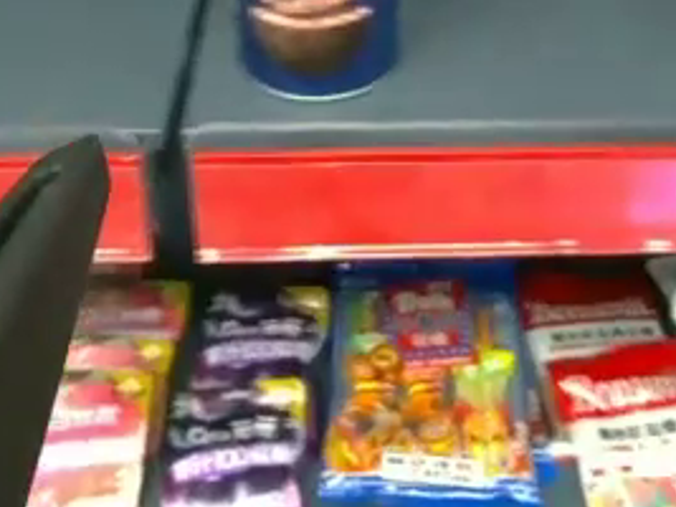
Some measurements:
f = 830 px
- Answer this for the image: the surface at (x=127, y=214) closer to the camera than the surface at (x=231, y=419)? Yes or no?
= Yes
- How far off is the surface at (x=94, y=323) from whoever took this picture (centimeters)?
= 71.5
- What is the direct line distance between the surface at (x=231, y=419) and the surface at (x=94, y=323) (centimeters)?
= 14.7
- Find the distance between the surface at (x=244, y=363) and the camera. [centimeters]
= 70.9
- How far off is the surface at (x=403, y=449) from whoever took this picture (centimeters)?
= 63.5
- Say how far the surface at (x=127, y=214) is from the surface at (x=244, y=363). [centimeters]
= 42.1
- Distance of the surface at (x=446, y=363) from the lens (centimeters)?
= 68.3
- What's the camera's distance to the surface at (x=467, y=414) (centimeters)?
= 65.4
